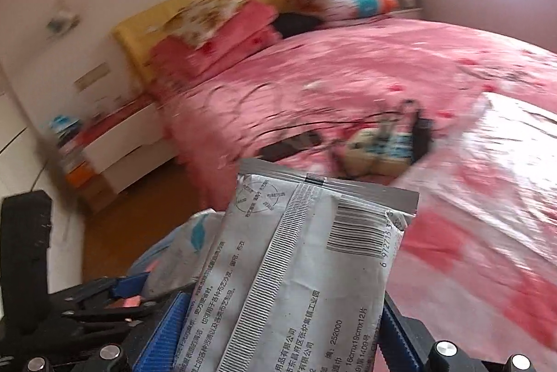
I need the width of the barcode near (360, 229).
1.0 inches wide.

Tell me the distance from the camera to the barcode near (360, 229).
About 4.6 inches from the camera.

